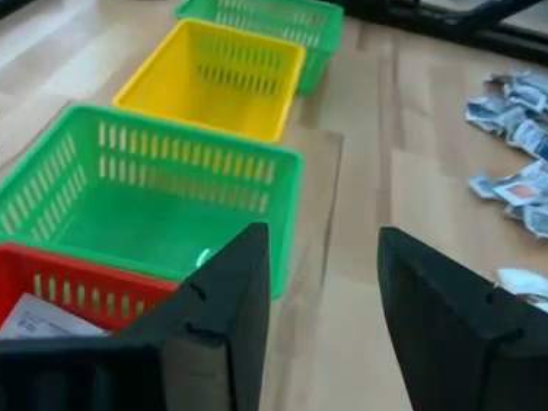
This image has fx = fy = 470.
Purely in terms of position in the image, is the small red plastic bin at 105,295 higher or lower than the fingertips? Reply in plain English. The small red plastic bin at 105,295 is lower in the image.
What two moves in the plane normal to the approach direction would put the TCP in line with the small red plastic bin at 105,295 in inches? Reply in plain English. It needs 3.7in left and 3.0in down.
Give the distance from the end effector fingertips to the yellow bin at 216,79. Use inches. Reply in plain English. Close to 14.0in.
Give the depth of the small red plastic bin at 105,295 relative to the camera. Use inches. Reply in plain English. It's roughly 8.6in from the lens.
